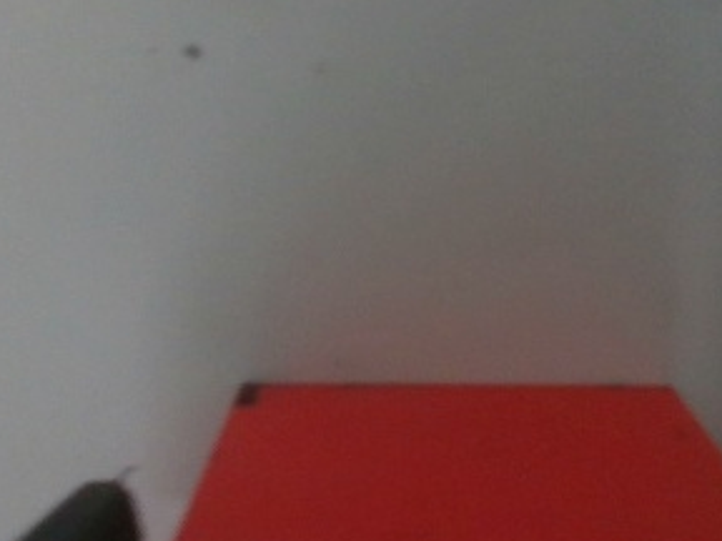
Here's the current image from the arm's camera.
- Not the pixel distance, the real one: how far is pixel 547,276 from pixel 587,229?
- The direct distance between pixel 547,276 and pixel 587,229 works out to 7 mm.
- Guess how far pixel 352,179 is from the lens.
- From the viewpoint of this photo, pixel 352,179 is 134 mm away.
- Okay, pixel 587,229 versus pixel 507,507: which one's closer to the camera?
- Out of pixel 587,229 and pixel 507,507, closest to the camera is pixel 507,507.
- How far is pixel 201,63 to pixel 81,51?
- Straight-line distance, pixel 201,63 to pixel 81,51: 14 mm.
- How far does pixel 81,51 lie from the point of view of this shot?
- Relative to the camera, pixel 81,51 sits at a depth of 133 mm.
- Give me the depth of pixel 201,63.
- The estimated depth of pixel 201,63 from the camera is 133 mm.
